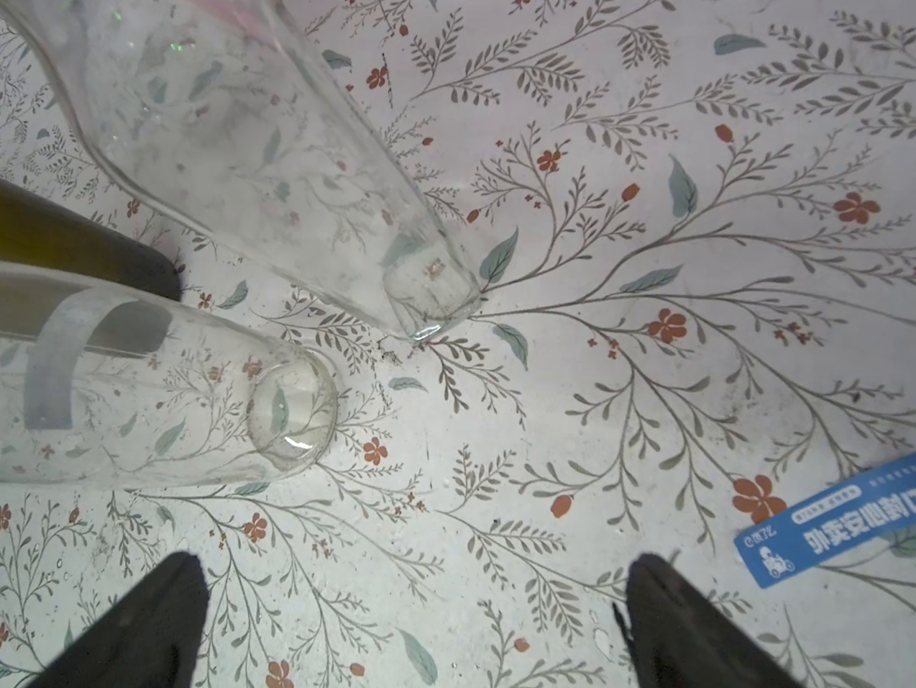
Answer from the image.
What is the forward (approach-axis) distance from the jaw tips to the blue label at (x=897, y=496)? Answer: 7.5 cm
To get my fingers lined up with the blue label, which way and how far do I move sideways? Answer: right 18.5 cm
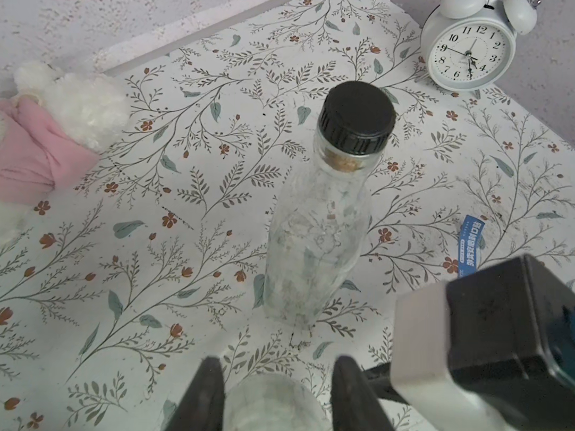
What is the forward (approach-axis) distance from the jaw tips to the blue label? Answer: 24.8 cm
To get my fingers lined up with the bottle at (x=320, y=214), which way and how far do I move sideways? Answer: right 1.9 cm
